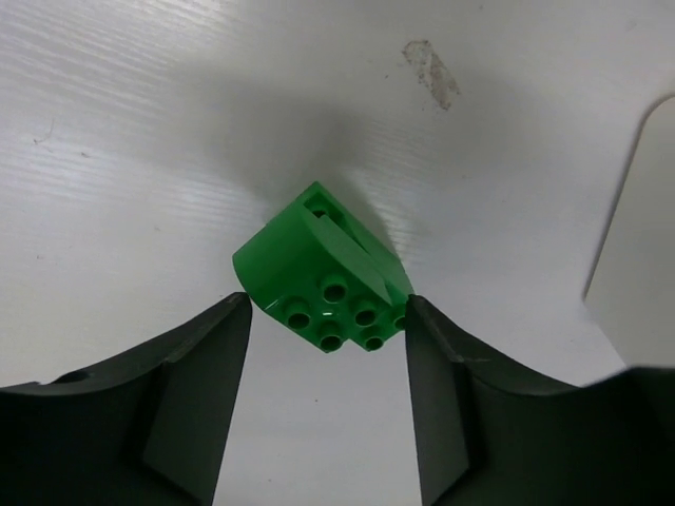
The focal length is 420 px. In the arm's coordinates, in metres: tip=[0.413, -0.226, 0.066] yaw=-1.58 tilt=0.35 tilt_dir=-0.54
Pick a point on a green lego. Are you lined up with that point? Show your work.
Green lego: at (312, 269)
Spot straight below the gripper: (320, 303)
Error right in the image ~ -0.003 m
Error up in the image ~ 0.021 m
Image right, in the arm's axes = (cos(yaw), sin(yaw)) = (cos(-1.58), sin(-1.58)) = (-0.009, -1.000)
Image up, in the arm's axes = (-sin(yaw), cos(yaw)) = (1.000, -0.009)
Move = error right * image right + error up * image up = -0.003 * (-0.009, -1.000) + 0.021 * (1.000, -0.009) = (0.021, 0.003) m
Target = tip + move = (0.413, -0.226) + (0.021, 0.003) = (0.434, -0.223) m
Length of the move = sqrt(0.021**2 + 0.003**2) = 0.021 m
Lined up (within 0.02 m)? 0.021 >= 0.02, so no
